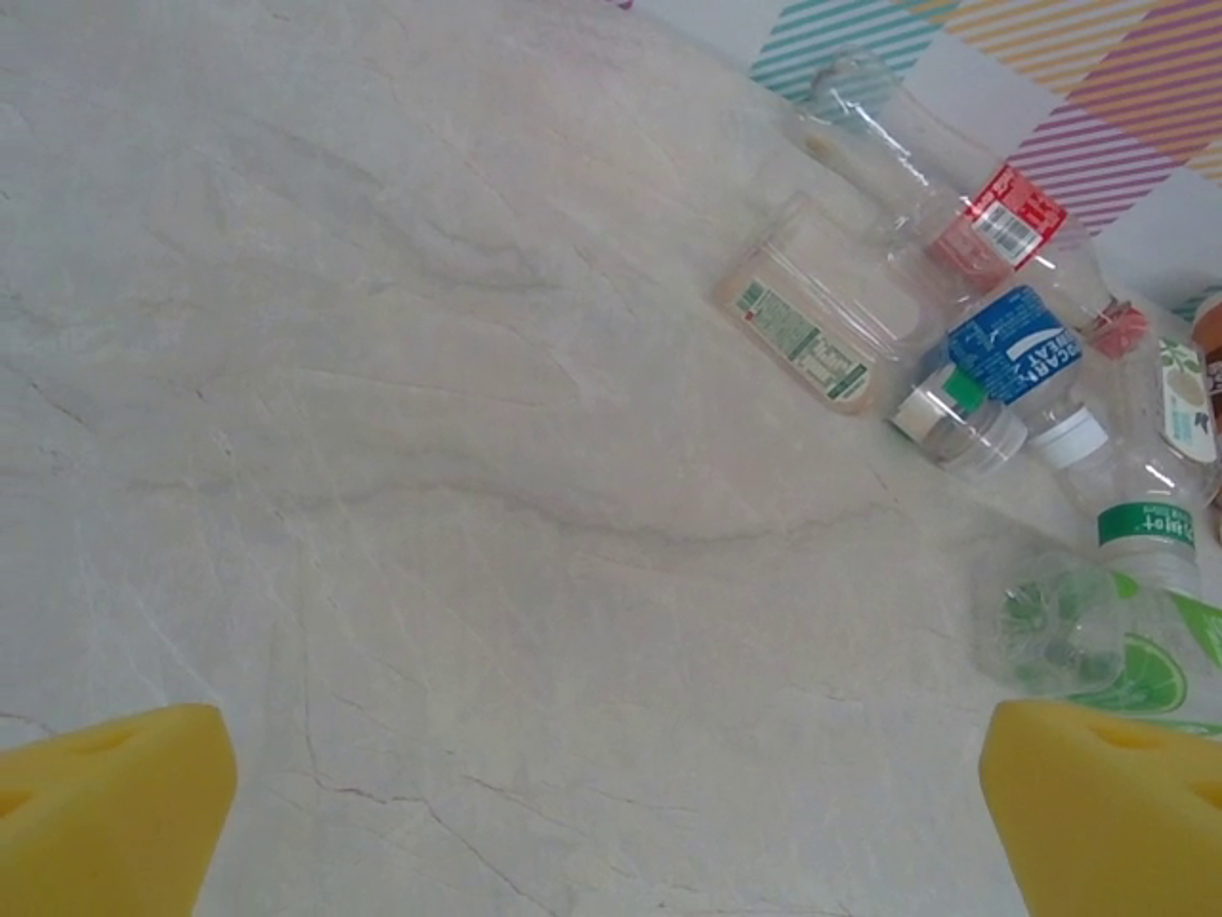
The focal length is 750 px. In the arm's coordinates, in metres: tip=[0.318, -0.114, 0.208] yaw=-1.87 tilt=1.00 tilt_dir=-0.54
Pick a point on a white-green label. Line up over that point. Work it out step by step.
White-green label: pixel (829, 363)
Going straight down, the gripper lands at: (412, 823)
Offset right in the image ~ 0.169 m
Offset up in the image ~ 0.198 m
Image right, in the arm's axes = (cos(yaw), sin(yaw)) = (cos(-1.87), sin(-1.87)) = (-0.295, -0.956)
Image up, in the arm's axes = (-sin(yaw), cos(yaw)) = (0.956, -0.295)
Move = offset right * image right + offset up * image up = 0.169 * (-0.295, -0.956) + 0.198 * (0.956, -0.295) = (0.139, -0.220) m
Goal = tip + move = (0.318, -0.114) + (0.139, -0.220) = (0.457, -0.334) m
Distance to move = sqrt(0.139**2 + (-0.220)**2) = 0.260 m
Lined up to begin with (within 0.02 m)? 0.260 >= 0.02, so no
